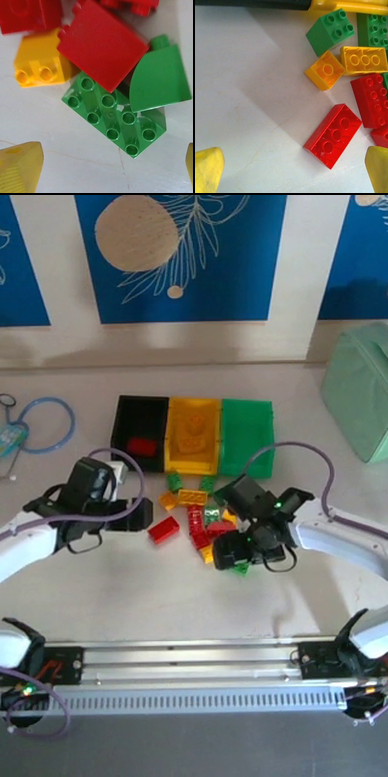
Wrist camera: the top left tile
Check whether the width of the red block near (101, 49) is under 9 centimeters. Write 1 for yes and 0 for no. 1
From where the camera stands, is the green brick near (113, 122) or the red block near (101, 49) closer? the red block
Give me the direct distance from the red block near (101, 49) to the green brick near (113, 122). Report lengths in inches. 1.9 inches
